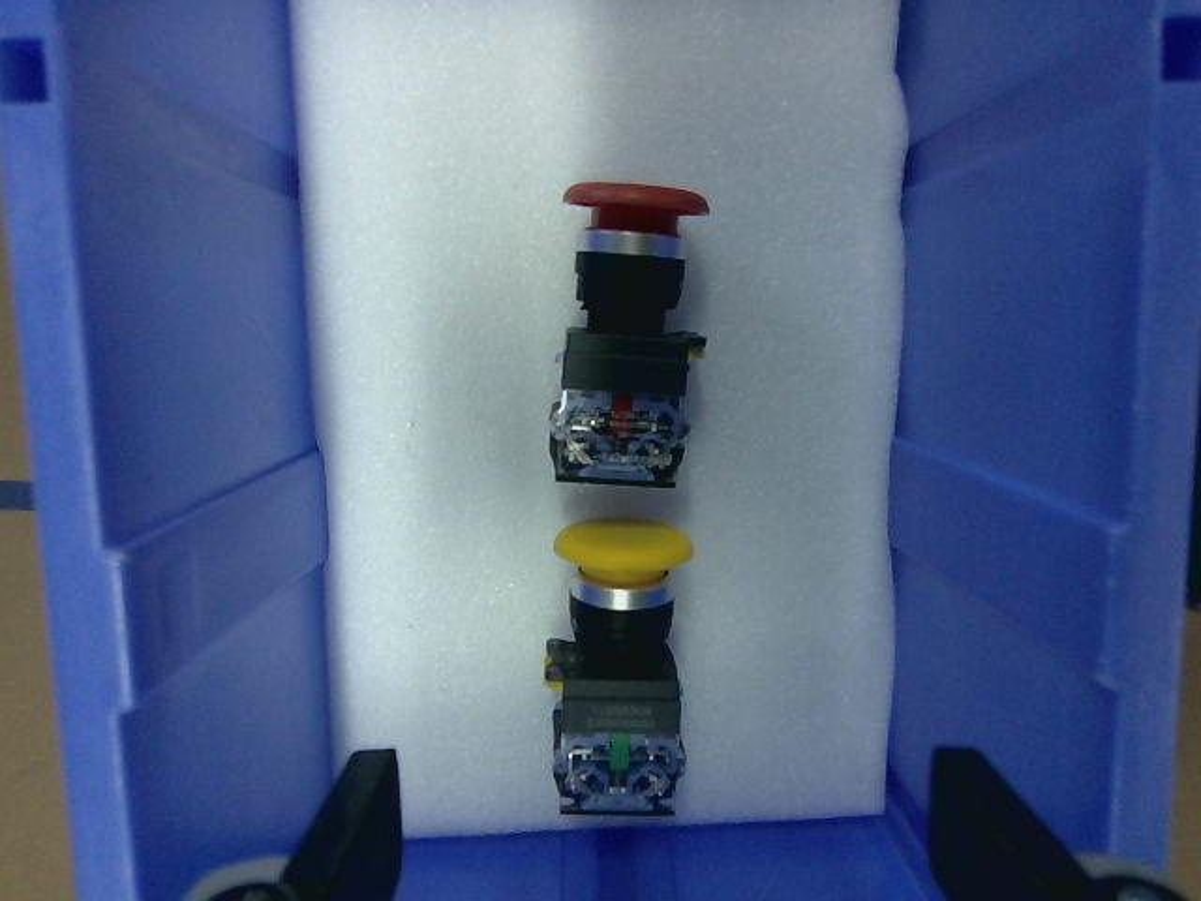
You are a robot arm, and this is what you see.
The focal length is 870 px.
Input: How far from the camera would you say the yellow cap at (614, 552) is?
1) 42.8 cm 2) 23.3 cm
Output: 2
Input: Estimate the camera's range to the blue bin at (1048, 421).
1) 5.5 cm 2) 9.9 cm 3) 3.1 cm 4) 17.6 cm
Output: 4
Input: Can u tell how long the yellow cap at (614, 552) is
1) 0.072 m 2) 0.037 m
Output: 2
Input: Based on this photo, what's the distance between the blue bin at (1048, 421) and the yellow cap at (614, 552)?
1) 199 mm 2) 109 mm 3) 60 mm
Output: 2
